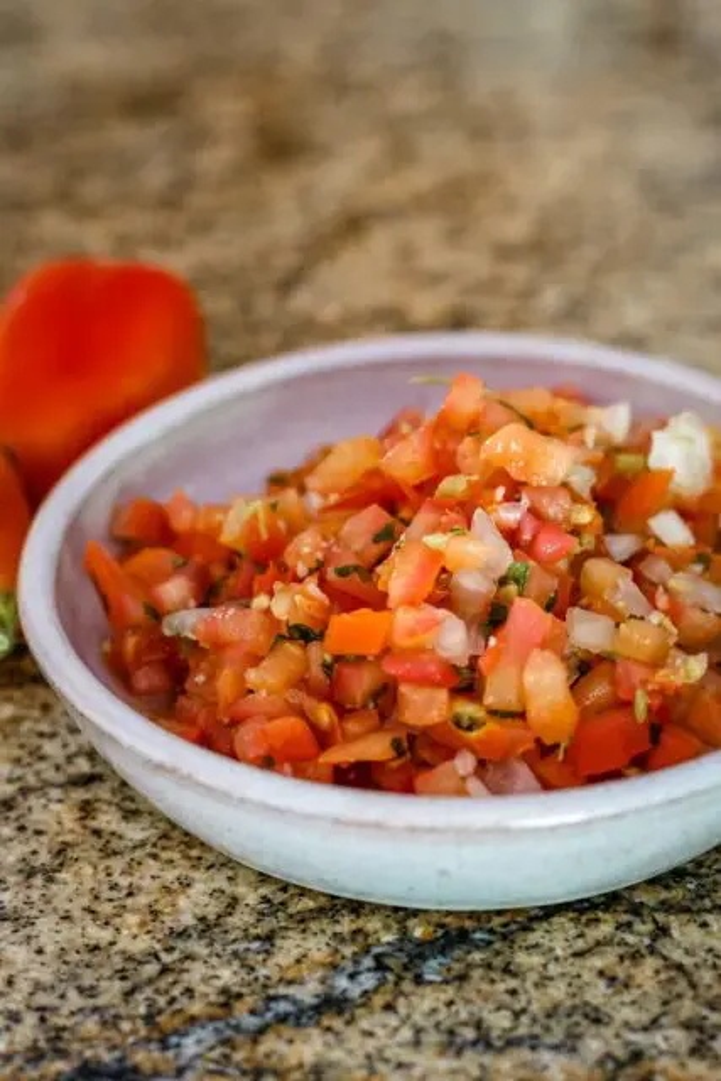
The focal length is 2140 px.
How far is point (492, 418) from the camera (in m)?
0.391
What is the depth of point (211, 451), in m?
0.452
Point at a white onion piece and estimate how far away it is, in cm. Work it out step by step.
Position in the image: (492, 544)
Endpoints: (478, 507), (504, 573)
Size in the image = sqrt((504 - 478)^2 + (573 - 507)^2) = 71 px
True size: about 1.2 cm
Depth = focal length * true size / size in the image = 2140 * 1.2 / 71 = 36.2 cm
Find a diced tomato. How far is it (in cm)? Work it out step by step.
Position in the image: (549, 698)
Endpoints: (539, 649), (558, 742)
Size in the image = sqrt((558 - 539)^2 + (742 - 649)^2) = 95 px
True size: about 1.5 cm
Depth = focal length * true size / size in the image = 2140 * 1.5 / 95 = 33.8 cm
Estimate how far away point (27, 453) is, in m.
0.466
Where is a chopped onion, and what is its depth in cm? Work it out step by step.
Position in the image: (684, 453)
Endpoints: (676, 416), (694, 495)
Size in the image = sqrt((694 - 676)^2 + (495 - 416)^2) = 81 px
True size: about 1.5 cm
Depth = focal length * true size / size in the image = 2140 * 1.5 / 81 = 39.6 cm
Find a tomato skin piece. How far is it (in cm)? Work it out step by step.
Position in the image: (607, 742)
Endpoints: (569, 762), (645, 722)
Size in the image = sqrt((645 - 569)^2 + (762 - 722)^2) = 86 px
True size: about 1.4 cm
Depth = focal length * true size / size in the image = 2140 * 1.4 / 86 = 34.8 cm
